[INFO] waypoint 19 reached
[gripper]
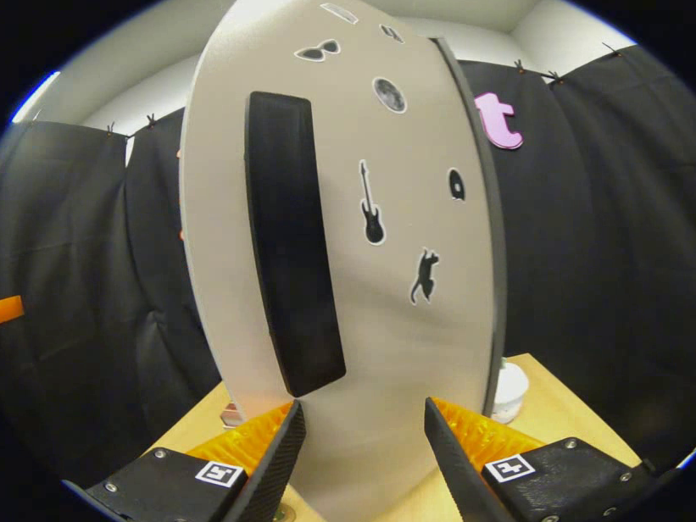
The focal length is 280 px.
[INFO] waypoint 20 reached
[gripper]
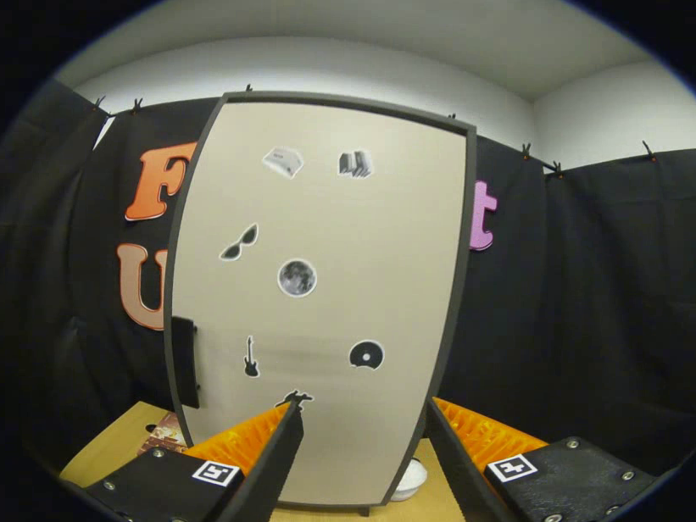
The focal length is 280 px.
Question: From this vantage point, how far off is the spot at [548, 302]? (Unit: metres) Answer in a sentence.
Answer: Measured from the camera, the spot at [548, 302] is 0.876 m away.

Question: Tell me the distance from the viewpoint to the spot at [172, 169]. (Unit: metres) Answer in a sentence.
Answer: Seen from the camera, the spot at [172, 169] lies at a depth of 0.792 m.

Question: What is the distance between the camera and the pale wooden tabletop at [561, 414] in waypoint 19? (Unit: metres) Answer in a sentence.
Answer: The pale wooden tabletop at [561, 414] in waypoint 19 has a depth from the camera of 0.189 m.

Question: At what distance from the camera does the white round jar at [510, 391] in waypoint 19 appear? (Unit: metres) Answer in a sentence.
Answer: The z-distance from the camera to the white round jar at [510, 391] in waypoint 19 is 0.215 m.

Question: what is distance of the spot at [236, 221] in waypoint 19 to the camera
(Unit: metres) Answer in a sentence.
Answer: Looking through the camera, the spot at [236, 221] in waypoint 19 is about 0.100 m away.

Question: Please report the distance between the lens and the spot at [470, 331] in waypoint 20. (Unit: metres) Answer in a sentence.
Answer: The depth at the spot at [470, 331] in waypoint 20 is 0.850 m.

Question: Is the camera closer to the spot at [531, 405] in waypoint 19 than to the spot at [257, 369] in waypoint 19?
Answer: Nope.

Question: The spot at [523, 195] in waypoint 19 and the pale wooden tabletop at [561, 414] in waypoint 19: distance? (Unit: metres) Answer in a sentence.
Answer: distance from the spot at [523, 195] in waypoint 19 to the pale wooden tabletop at [561, 414] in waypoint 19 is roughly 0.370 m

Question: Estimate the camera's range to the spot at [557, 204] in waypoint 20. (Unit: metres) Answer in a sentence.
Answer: The spot at [557, 204] in waypoint 20 lies at roughly 0.899 m from the camera.

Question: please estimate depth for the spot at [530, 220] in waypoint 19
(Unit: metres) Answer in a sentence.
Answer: The z-distance from the camera to the spot at [530, 220] in waypoint 19 is 0.364 m.

